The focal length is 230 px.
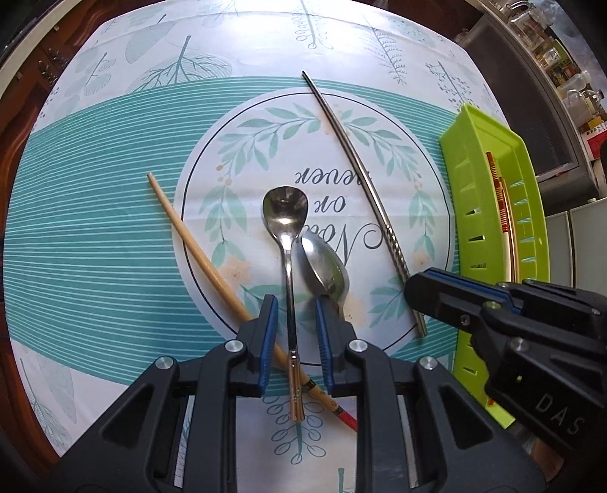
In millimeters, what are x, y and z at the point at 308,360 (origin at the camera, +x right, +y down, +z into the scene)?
(7, 74, 128)

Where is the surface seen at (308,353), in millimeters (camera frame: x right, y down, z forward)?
(6, 70, 129)

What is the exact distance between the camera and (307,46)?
169 mm

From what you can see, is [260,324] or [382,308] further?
[382,308]

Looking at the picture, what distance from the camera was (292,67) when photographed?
0.527 ft

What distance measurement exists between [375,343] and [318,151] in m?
0.134

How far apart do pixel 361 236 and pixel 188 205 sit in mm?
110

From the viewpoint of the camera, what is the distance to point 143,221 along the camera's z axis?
0.409 feet

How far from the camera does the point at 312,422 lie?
121 millimetres

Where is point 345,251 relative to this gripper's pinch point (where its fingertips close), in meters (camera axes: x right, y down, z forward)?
(0.030, -0.026, 0.011)

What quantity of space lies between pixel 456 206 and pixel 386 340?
0.120 metres

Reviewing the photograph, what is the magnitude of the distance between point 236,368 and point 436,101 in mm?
281

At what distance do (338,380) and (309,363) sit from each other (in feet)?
0.218

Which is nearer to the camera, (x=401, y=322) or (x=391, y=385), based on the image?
(x=391, y=385)

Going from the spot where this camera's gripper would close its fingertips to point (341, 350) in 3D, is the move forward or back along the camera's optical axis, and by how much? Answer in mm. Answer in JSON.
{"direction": "back", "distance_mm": 53}

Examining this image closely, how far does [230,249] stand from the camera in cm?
13.1

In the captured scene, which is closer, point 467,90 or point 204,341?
point 204,341

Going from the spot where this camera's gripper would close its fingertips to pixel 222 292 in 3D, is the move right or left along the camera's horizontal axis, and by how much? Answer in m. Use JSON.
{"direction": "left", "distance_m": 0.041}

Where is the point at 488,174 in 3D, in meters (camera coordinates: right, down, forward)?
(0.133, -0.044, 0.117)

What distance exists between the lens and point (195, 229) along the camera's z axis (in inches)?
5.11

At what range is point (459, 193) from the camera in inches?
6.09

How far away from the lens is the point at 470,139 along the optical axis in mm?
130

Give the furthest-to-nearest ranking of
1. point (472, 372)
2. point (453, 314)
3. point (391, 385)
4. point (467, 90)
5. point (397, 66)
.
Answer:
point (467, 90) > point (397, 66) > point (472, 372) > point (453, 314) > point (391, 385)

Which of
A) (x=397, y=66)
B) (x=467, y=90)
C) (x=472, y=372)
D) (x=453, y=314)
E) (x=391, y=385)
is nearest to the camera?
(x=391, y=385)

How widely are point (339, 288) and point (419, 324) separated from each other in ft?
0.232

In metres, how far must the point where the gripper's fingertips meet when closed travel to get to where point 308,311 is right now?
0.011

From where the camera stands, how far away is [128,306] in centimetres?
11.5
